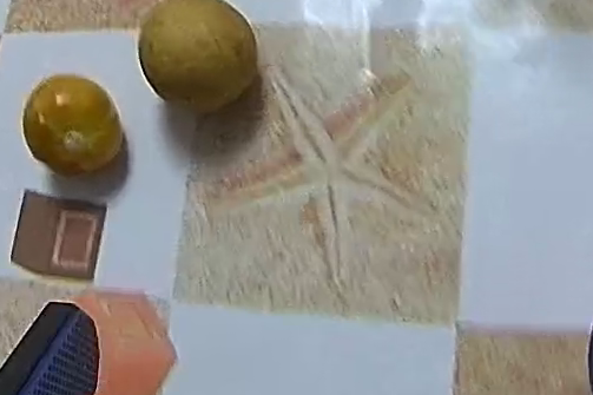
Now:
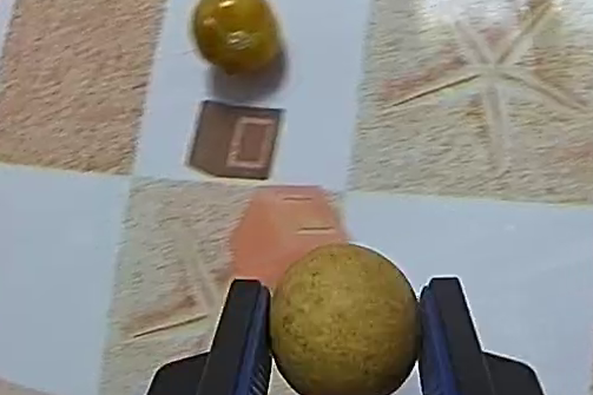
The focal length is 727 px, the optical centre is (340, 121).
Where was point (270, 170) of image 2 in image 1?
[94, 271]
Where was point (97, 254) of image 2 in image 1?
out of view
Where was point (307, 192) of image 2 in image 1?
[131, 298]
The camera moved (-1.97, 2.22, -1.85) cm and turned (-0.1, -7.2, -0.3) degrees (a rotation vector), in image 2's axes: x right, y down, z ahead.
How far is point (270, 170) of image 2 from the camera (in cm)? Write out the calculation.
In image 1: (94, 271)
Lens distortion: too large to triangulate
Estimated depth ≈ 18.6 cm
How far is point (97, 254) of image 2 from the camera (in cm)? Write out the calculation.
In image 1: out of view, so can't triangulate
Estimated depth ≈ 19.4 cm
